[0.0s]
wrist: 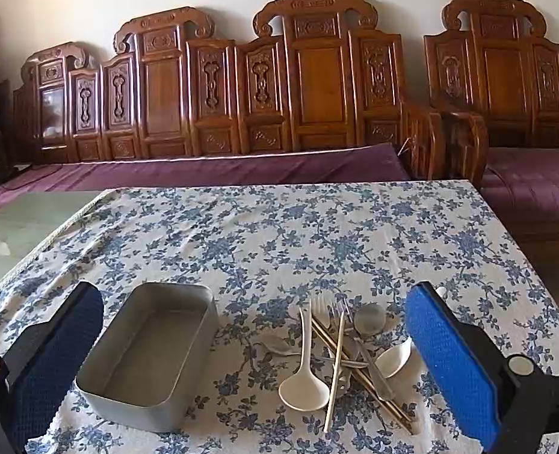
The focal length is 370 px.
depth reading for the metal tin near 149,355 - 0.452 m
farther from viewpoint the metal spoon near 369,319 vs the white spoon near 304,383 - the metal spoon
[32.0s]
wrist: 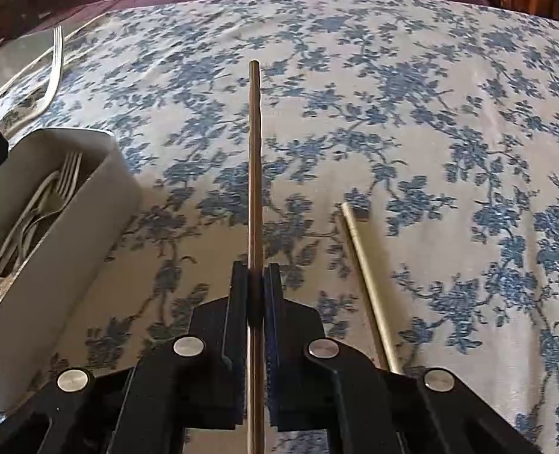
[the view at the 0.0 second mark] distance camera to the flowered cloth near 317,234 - 0.702 m
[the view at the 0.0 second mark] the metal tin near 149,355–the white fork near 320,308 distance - 0.245 m
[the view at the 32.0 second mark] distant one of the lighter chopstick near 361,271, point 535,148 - point 535,148
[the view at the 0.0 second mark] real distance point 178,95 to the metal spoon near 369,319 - 1.398 m
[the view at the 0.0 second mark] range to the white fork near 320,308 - 0.523 m
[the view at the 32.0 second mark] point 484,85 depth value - 0.308 m
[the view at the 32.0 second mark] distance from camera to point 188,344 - 0.075 m
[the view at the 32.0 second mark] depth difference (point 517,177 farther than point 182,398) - 0.167 m
